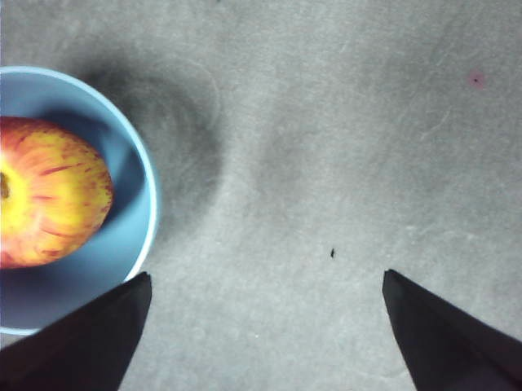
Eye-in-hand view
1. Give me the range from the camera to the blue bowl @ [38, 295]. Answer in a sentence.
As far as I can tell, the blue bowl @ [38, 295] is 0.187 m from the camera.
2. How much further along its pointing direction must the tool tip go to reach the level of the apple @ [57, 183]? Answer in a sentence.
In the pointing direction, the distance still to close between the jaws and the apple @ [57, 183] is 0.045 m.
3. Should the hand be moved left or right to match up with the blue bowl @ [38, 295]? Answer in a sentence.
Relative to the end effector, the blue bowl @ [38, 295] falls on the left.
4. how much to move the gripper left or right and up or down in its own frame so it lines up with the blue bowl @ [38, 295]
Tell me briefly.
It's 0.117 m to the left and 0.044 m down.
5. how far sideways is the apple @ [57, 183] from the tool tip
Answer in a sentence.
The left/right displacement of the apple @ [57, 183] relative to the tool tip is 0.091 m to the left.
